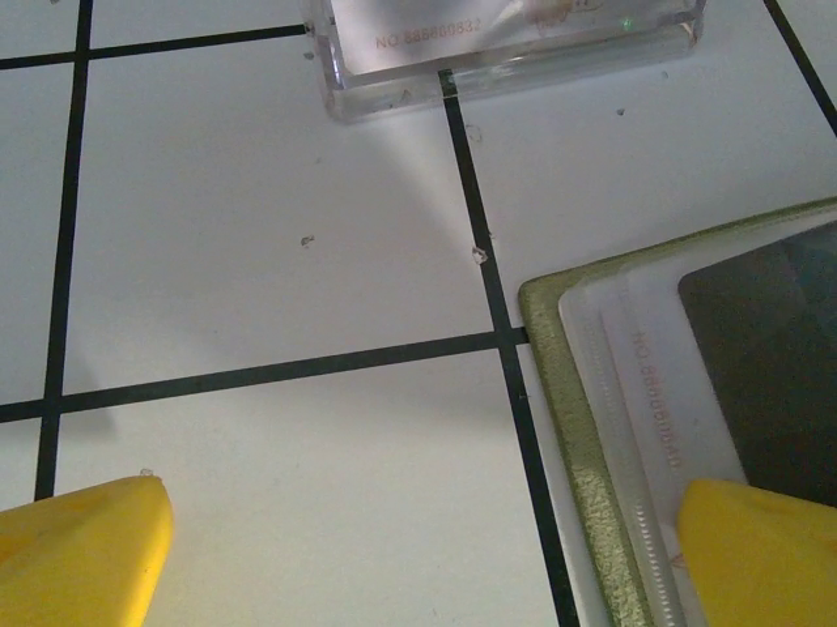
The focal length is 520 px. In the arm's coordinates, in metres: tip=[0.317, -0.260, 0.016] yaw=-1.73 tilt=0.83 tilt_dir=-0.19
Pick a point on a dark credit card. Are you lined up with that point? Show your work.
Dark credit card: pixel (770, 367)
Where the gripper would land if lowered straight down: (421, 505)
Gap right in the picture: about 0.069 m
Gap up in the picture: about 0.025 m
Picture right, in the arm's axes = (cos(yaw), sin(yaw)) = (cos(-1.73), sin(-1.73)) = (-0.159, -0.987)
Picture up, in the arm's axes = (-sin(yaw), cos(yaw)) = (0.987, -0.159)
Move = gap right * picture right + gap up * picture up = 0.069 * (-0.159, -0.987) + 0.025 * (0.987, -0.159) = (0.014, -0.072) m
Goal = tip + move = (0.317, -0.260) + (0.014, -0.072) = (0.331, -0.332) m
Distance to move = sqrt(0.014^2 + (-0.072)^2) = 0.073 m
Lined up (within 0.02 m)? 0.073 >= 0.02, so no
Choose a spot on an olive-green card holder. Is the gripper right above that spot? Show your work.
Olive-green card holder: pixel (578, 416)
Where the gripper would land if lowered straight down: (421, 505)
Gap right in the picture: about 0.032 m
Gap up in the picture: about 0.016 m
Picture right, in the arm's axes = (cos(yaw), sin(yaw)) = (cos(-1.73), sin(-1.73)) = (-0.159, -0.987)
Picture up, in the arm's axes = (-sin(yaw), cos(yaw)) = (0.987, -0.159)
Move = gap right * picture right + gap up * picture up = 0.032 * (-0.159, -0.987) + 0.016 * (0.987, -0.159) = (0.011, -0.034) m
Goal = tip + move = (0.317, -0.260) + (0.011, -0.034) = (0.328, -0.294) m
Distance to move = sqrt(0.011^2 + (-0.034)^2) = 0.036 m
Lined up (within 0.02 m)? 0.036 >= 0.02, so no
